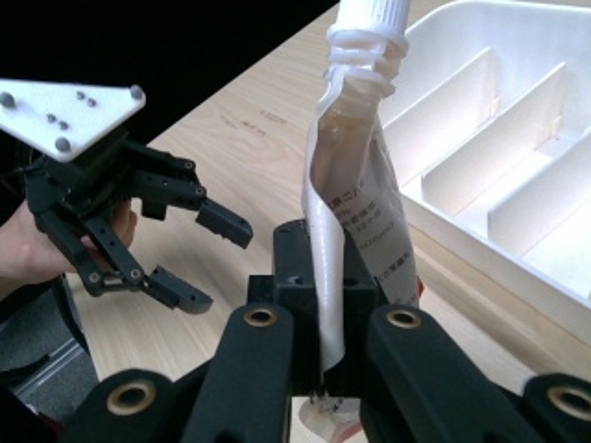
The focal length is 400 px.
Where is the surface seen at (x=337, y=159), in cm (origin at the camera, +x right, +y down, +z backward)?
(0.9, -1.4, -9.3)

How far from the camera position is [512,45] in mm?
291

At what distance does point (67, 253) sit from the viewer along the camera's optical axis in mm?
222

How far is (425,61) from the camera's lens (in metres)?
0.31

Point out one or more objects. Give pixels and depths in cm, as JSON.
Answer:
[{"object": "pouch", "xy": [351, 213], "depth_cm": 10.2}]

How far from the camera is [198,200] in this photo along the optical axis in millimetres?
264

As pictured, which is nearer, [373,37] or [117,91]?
[373,37]

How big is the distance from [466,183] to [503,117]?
0.05 metres

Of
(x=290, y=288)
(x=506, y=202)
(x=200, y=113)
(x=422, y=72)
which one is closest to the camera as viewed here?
(x=290, y=288)

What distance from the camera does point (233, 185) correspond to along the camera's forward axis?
1.330 ft

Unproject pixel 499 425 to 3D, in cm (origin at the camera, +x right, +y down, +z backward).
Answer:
(2.4, 2.4, -4.9)

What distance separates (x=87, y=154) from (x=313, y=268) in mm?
196

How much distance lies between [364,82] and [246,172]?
0.34 metres

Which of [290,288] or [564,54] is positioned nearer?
[290,288]

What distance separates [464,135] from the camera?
331 millimetres

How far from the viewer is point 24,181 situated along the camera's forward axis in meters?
0.23

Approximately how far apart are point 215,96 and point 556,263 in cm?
44.7

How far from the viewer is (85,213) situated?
0.764 feet
